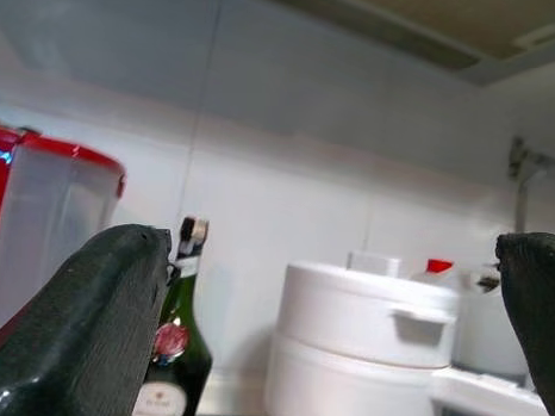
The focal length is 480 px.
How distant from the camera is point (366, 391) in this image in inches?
17.45

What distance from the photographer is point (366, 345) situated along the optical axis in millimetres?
448

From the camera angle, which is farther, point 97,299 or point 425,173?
point 425,173

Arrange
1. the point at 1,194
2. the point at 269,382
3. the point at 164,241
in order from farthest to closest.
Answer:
1. the point at 269,382
2. the point at 1,194
3. the point at 164,241

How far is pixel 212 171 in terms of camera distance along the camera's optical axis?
657mm

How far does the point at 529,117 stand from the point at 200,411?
0.754 meters

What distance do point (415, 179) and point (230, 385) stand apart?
1.417ft

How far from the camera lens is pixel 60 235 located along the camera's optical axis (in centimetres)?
39.0

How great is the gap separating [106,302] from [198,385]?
50.4cm

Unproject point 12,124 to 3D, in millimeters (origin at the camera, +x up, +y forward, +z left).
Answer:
(99, 577, 314)

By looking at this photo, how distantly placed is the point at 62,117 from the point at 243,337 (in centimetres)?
36.7

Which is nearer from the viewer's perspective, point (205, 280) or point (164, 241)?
point (164, 241)

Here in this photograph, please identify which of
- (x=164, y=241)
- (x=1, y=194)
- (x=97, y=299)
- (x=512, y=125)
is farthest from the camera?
(x=512, y=125)

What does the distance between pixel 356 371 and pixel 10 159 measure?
343 mm

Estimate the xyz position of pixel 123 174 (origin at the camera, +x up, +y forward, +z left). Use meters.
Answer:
(0.032, 0.464, 0.148)

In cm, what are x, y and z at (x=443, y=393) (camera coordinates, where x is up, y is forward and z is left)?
(-17.8, 45.7, -15.9)

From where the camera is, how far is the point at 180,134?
2.106 feet

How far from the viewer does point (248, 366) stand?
2.168 ft

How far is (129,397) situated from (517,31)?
734 mm

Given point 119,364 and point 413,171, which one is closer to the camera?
point 119,364

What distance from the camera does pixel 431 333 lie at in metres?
0.458

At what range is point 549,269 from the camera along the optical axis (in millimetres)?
79

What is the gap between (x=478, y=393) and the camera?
43.9 centimetres
